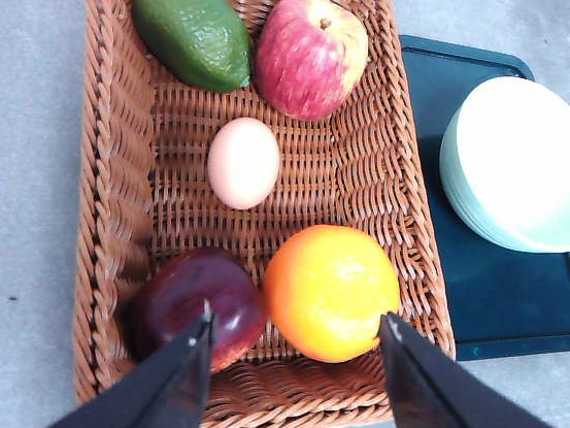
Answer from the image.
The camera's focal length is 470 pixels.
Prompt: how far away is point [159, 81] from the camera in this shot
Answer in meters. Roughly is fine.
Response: The depth is 0.31 m.

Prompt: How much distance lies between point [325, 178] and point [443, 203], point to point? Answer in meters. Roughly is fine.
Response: Approximately 0.11 m.

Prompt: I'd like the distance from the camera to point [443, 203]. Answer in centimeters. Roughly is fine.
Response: The depth is 38 cm.

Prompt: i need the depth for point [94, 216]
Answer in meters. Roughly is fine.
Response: Approximately 0.22 m.

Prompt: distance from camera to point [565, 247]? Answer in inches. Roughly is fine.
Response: Approximately 13 in.

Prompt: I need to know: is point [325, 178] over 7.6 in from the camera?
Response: Yes.

